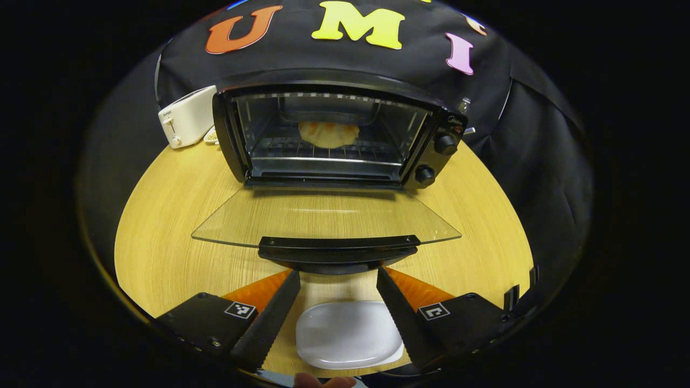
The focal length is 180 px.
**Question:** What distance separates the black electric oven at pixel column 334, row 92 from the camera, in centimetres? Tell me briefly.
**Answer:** Close to 14.4 cm.

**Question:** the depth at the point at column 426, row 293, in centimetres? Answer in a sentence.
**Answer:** It's roughly 8.7 cm from the lens.

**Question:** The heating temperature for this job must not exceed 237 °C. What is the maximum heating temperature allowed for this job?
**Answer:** 237 °C

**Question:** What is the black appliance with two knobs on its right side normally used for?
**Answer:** It is normally used for toasting, baking or heating food.

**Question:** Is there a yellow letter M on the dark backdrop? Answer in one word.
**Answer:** Yes

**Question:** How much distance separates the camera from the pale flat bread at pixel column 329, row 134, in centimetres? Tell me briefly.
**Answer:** Close to 23.6 cm.

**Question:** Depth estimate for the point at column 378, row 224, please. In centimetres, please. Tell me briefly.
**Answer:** Close to 24.5 cm.

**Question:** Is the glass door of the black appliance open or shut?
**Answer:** The glass door is open.

